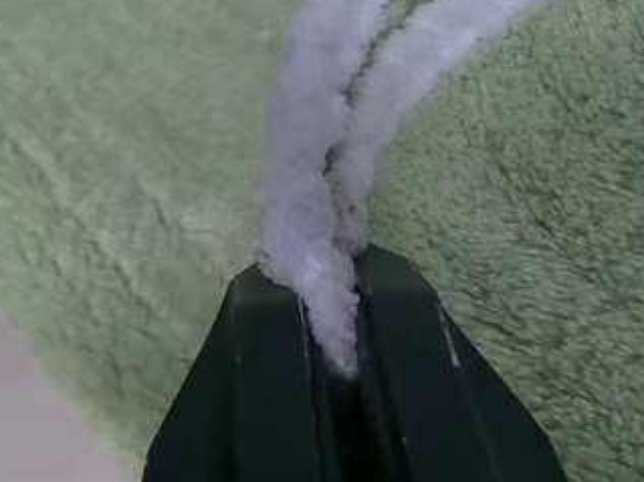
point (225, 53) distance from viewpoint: 11.8 centimetres.
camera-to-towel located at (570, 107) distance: 10.2 centimetres.
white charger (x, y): No white charger in view.
